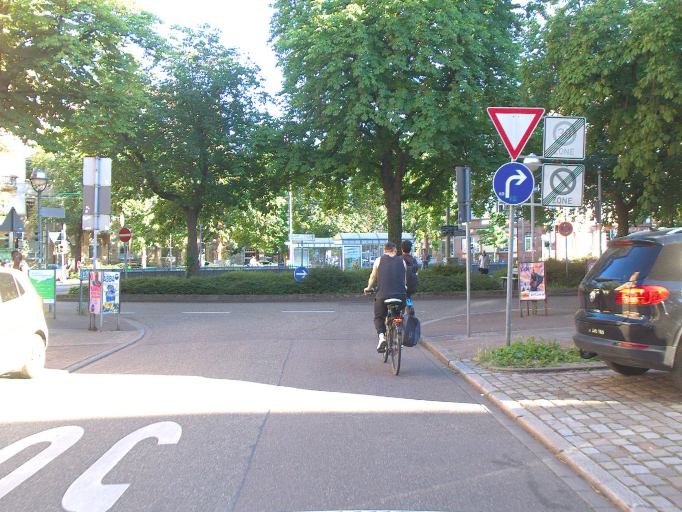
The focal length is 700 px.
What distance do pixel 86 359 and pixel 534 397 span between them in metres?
7.14

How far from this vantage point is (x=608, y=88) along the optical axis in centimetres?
1799

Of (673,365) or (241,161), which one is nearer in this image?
(673,365)

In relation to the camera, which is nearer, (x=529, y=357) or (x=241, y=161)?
(x=529, y=357)

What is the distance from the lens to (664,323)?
6681mm

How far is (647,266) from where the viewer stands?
707 centimetres

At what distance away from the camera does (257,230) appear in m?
62.3

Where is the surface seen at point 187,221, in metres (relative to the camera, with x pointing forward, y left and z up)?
(33.69, 7.46, 1.58)

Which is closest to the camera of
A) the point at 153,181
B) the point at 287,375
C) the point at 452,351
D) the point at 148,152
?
the point at 287,375

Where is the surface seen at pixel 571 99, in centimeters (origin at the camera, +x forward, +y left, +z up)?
(1875, -622, 401)

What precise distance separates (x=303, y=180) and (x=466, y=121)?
8.06m

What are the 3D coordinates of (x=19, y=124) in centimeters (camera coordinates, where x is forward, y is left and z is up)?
(1928, 888, 348)

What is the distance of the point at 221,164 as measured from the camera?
28823 mm

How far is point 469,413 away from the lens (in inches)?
275

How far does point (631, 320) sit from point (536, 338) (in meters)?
5.10

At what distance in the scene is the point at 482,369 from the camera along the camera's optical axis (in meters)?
9.43

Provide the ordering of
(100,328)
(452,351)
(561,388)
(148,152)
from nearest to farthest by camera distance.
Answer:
(561,388)
(452,351)
(100,328)
(148,152)

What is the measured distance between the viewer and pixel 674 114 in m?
18.0

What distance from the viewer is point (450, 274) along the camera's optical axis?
1196 inches

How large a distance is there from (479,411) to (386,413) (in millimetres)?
968

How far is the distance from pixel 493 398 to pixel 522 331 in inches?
233

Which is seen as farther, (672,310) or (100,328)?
(100,328)

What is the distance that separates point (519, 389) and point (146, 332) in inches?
384
